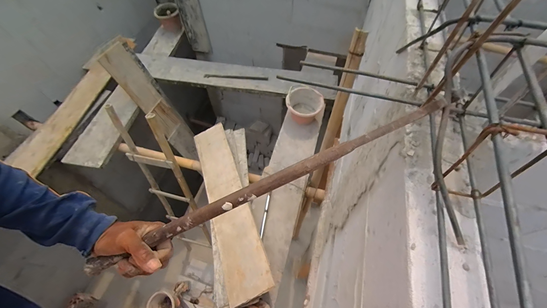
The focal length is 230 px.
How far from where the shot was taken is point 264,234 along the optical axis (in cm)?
144.1

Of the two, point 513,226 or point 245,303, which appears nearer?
point 513,226

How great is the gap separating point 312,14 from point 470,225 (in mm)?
2427

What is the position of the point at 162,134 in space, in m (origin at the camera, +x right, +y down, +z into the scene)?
(-0.812, -0.139, 1.689)

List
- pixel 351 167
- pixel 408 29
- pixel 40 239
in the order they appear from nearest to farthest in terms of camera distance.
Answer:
1. pixel 40 239
2. pixel 408 29
3. pixel 351 167

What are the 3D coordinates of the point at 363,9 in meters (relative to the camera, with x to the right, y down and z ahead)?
(0.836, -1.333, 2.138)

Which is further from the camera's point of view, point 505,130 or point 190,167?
point 190,167

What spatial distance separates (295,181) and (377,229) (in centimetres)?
114.9

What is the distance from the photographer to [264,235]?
4.718 ft

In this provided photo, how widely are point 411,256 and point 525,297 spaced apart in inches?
6.15

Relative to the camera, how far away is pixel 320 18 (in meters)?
2.296

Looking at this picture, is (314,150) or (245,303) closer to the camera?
(245,303)

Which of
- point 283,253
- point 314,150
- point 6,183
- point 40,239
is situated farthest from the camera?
point 314,150

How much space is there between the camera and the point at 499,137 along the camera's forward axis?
0.771 ft

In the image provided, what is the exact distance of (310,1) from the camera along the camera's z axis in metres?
2.114

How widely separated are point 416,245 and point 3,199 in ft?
1.719

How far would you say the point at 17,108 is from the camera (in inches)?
77.32

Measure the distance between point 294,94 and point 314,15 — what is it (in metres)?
0.953

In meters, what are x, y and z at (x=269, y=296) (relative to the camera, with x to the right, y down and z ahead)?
(-0.021, 0.766, 1.246)

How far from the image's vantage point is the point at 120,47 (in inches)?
81.06

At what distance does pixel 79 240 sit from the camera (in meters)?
0.323

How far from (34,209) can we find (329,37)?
2669 mm

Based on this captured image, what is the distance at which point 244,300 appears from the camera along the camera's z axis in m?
1.152
